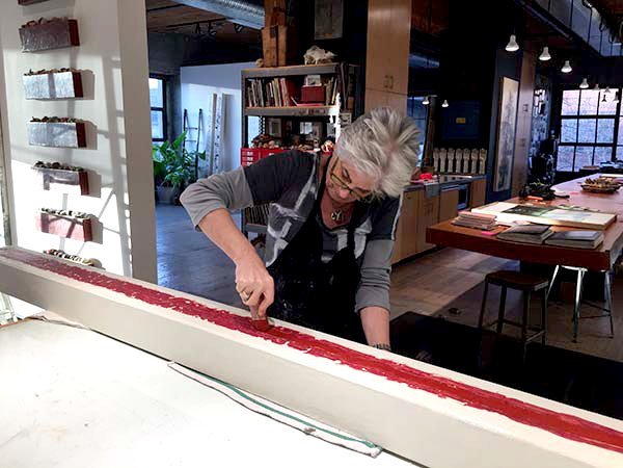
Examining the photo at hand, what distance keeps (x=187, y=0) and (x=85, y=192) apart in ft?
11.0

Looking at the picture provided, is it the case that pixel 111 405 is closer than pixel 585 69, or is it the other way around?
pixel 111 405

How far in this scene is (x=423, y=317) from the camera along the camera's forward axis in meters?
3.26

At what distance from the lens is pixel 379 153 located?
142cm

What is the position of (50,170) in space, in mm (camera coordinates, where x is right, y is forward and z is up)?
(-1738, 3475, 425)

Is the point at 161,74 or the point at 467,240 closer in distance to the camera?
the point at 467,240

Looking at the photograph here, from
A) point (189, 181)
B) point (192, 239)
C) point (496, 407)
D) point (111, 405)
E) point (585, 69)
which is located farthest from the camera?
point (585, 69)

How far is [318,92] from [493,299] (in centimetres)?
255

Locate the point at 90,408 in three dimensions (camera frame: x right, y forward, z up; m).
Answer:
(-0.47, 1.10, -0.37)

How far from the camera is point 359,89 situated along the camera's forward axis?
16.6 feet

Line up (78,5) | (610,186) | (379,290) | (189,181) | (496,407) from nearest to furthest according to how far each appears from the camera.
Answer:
(496,407)
(379,290)
(78,5)
(610,186)
(189,181)

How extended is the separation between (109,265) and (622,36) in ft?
30.7

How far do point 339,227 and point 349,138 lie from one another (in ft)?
1.14

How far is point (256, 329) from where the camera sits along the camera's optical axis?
1248 mm

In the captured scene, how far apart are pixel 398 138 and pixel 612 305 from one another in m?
4.14

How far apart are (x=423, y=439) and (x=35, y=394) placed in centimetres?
84

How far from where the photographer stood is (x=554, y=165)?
12.4 meters

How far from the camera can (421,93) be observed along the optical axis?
38.5 feet

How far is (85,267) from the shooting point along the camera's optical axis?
1826 millimetres

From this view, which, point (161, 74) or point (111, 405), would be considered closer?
point (111, 405)

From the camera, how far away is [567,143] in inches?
496

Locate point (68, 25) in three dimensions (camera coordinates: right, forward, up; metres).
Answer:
(-1.45, 3.10, 1.24)

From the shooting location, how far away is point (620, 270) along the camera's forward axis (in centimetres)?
576
